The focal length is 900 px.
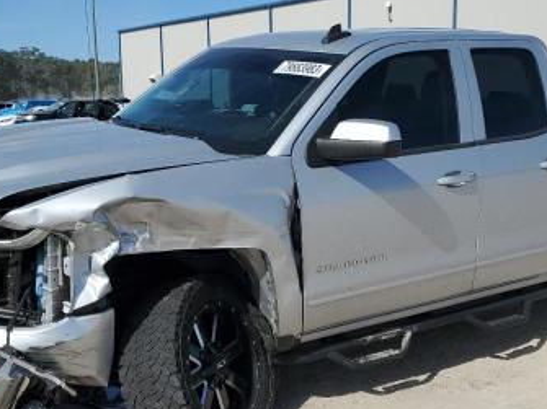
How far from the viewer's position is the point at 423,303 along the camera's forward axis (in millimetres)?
4972

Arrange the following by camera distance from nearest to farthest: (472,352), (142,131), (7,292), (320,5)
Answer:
(7,292)
(142,131)
(472,352)
(320,5)

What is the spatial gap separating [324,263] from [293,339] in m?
0.41

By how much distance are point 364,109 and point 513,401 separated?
5.88 feet

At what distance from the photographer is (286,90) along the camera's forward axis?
15.3 feet

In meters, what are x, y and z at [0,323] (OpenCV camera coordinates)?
(-1.15, 0.50, 3.81)

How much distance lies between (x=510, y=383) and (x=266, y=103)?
2157 mm

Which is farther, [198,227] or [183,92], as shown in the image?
[183,92]

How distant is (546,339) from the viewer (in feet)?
19.7

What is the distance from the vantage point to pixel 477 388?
16.6 feet

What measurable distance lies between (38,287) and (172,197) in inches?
26.6

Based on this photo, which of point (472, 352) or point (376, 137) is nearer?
point (376, 137)

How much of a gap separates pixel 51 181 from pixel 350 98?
1640 mm

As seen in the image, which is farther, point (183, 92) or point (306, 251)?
point (183, 92)

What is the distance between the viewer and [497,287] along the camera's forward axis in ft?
17.6

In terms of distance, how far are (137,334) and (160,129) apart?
129cm

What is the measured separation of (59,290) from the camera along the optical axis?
371 cm

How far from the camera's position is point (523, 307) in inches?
218

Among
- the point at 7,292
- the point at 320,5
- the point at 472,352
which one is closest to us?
the point at 7,292

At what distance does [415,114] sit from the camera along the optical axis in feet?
16.1

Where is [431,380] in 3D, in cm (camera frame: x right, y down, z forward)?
(92, 102, 517)

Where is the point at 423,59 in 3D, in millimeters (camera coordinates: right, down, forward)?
(828, -798, 5014)

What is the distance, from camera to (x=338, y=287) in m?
4.46
